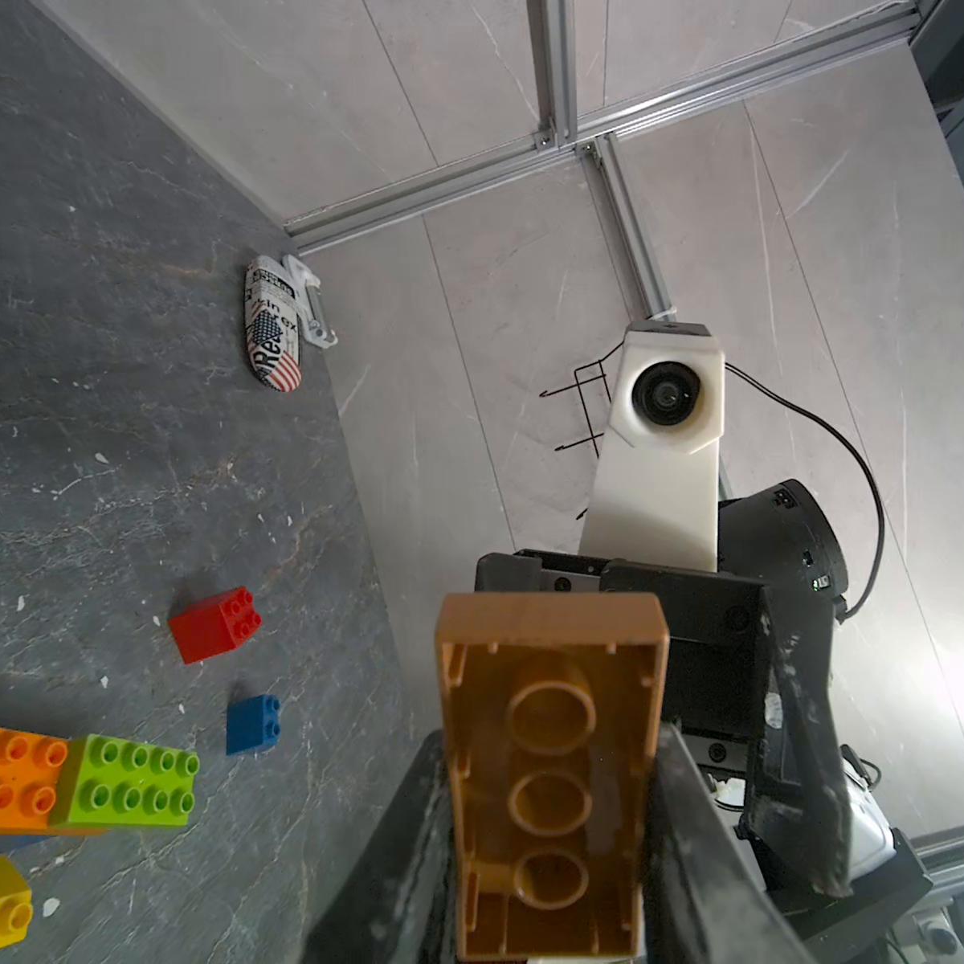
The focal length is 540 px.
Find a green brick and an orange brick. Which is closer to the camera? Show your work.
Green brick: at (125, 785), depth ≈ 24.3 cm
Orange brick: at (13, 765), depth ≈ 21.1 cm
Comparison: 21.1 < 24.3
Closer to the camera: orange brick
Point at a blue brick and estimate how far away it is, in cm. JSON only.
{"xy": [254, 728], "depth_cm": 38.0}
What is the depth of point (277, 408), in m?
0.577
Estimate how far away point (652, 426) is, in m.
0.183
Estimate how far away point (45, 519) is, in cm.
29.9
